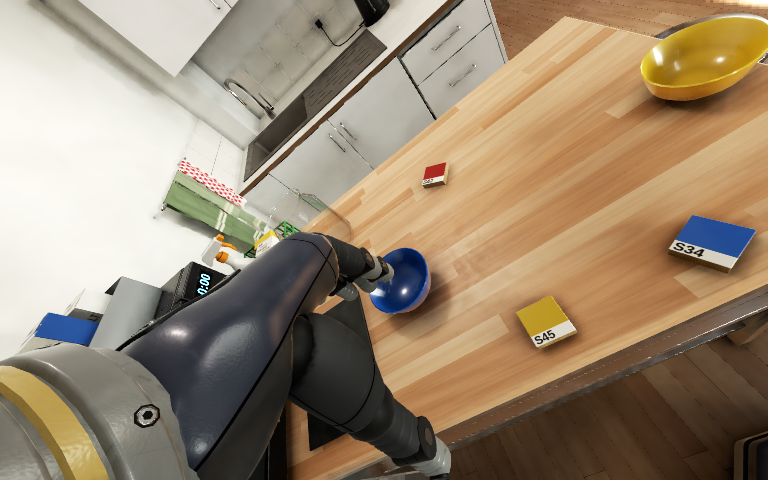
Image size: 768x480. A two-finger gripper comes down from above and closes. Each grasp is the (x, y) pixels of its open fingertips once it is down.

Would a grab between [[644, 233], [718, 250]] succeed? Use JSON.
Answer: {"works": false, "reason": "finger_hits_object"}

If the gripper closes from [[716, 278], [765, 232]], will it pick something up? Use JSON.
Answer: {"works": true}

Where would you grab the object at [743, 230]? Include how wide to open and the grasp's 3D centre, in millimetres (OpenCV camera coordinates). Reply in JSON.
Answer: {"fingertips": [[691, 269], [724, 220]], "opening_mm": 82, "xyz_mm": [435, 7, 388]}

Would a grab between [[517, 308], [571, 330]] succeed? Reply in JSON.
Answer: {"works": false, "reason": "finger_hits_object"}

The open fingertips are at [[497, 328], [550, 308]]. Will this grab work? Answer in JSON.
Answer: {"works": false, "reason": "finger_hits_object"}

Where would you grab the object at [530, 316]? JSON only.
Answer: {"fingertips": [[521, 334], [571, 311]]}

